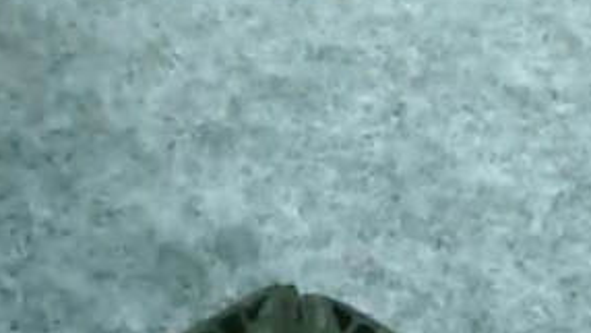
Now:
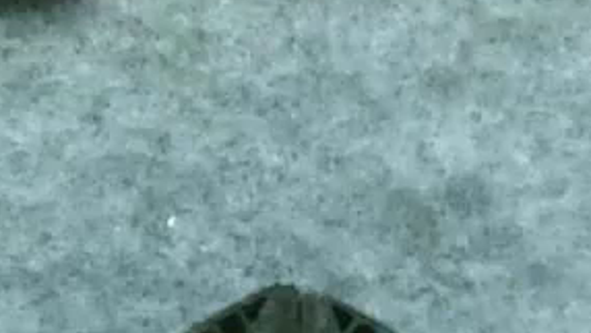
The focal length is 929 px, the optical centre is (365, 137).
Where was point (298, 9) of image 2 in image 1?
[72, 64]
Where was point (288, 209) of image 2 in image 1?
[57, 263]
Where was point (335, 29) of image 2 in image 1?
[109, 84]
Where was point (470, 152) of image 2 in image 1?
[241, 204]
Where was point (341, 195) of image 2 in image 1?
[112, 247]
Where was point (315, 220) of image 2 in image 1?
[84, 272]
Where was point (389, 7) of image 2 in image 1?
[165, 63]
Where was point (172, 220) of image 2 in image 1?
out of view
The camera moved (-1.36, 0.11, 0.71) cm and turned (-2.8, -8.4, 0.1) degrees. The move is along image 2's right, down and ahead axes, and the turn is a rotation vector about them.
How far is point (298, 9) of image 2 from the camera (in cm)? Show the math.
Match in image 1: (72, 64)
Lens distortion: small
With the camera's turn undone = (72, 64) rotated by (2.8, 8.4, -0.1) degrees = (215, 22)
Parallax in x = 215 - 298 = -83 px
Pixels from centre = 215 - 365 = -150 px
Depth = (focal length · move right - pixels from centre · move ahead) / parallax = (929 · (-1.36) - (-150) · 0.71) / (-83) = (-1263.44 - (-106.5)) / (-83) = -1156.94 / (-83) = 13.9 cm
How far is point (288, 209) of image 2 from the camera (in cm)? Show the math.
Match in image 1: (57, 263)
Lens distortion: small
With the camera's turn undone = (57, 263) rotated by (2.8, 8.4, -0.1) degrees = (204, 214)
Parallax in x = 204 - 288 = -84 px
Pixels from centre = 204 - 365 = -161 px
Depth = (focal length · move right - pixels from centre · move ahead) / parallax = (929 · (-1.36) - (-161) · 0.71) / (-84) = (-1263.44 - (-114.31)) / (-84) = -1149.13 / (-84) = 13.7 cm
